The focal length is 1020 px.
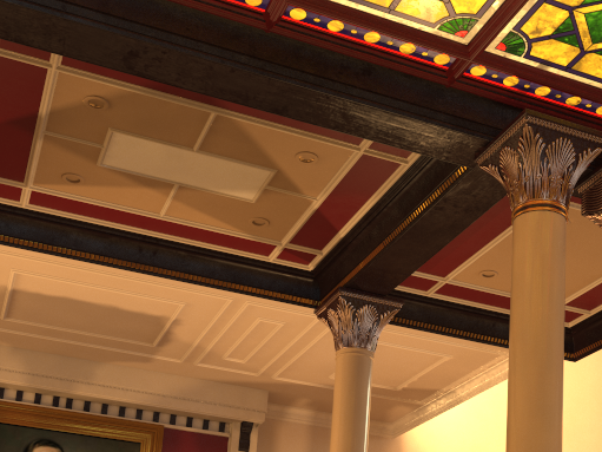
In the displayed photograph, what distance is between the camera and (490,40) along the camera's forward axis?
6.66m

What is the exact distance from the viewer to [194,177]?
8.60 metres

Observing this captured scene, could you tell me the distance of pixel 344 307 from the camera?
31.4 ft

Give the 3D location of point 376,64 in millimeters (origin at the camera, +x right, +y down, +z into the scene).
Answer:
(470, -998, 6968)

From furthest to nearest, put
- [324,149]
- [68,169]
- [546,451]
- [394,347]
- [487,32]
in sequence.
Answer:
[394,347], [68,169], [324,149], [487,32], [546,451]

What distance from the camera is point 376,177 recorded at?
838 centimetres

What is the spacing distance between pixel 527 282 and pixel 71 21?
3.16 m

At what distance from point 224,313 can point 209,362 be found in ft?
5.77

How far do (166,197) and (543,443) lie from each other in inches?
164

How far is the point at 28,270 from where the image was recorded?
427 inches

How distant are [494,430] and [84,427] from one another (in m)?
6.34

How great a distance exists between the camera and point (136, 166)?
28.0ft

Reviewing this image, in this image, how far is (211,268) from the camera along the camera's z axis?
981 cm

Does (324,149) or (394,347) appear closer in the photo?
(324,149)

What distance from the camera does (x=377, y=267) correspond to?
29.9ft

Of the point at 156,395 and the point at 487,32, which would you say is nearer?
the point at 487,32

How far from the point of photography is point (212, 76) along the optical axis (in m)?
6.81

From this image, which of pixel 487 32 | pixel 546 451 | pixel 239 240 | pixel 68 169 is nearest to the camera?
pixel 546 451

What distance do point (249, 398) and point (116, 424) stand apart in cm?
179

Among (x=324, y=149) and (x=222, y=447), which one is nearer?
(x=324, y=149)

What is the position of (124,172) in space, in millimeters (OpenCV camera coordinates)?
(-1421, -392, 8625)

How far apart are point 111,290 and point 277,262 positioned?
2.18m

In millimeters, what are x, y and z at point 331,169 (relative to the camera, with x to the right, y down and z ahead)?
(230, -419, 8322)
